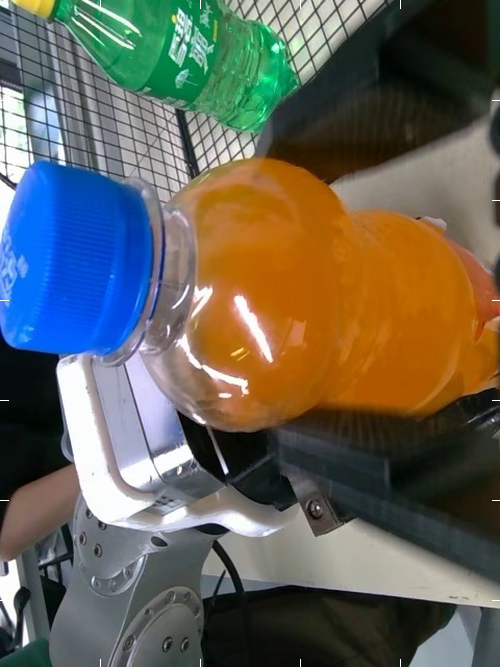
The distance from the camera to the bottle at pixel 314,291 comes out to 70 millimetres.
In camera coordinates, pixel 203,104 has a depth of 241 millimetres.
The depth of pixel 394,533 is 61 millimetres.
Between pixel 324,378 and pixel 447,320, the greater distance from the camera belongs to pixel 447,320.
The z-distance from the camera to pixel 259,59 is 239 millimetres.
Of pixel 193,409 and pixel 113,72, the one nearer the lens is pixel 193,409.
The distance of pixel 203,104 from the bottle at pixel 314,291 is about 218 millimetres.
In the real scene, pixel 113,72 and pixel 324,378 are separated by 226 millimetres, point to point.
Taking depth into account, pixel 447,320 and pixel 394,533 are 60 millimetres apart.
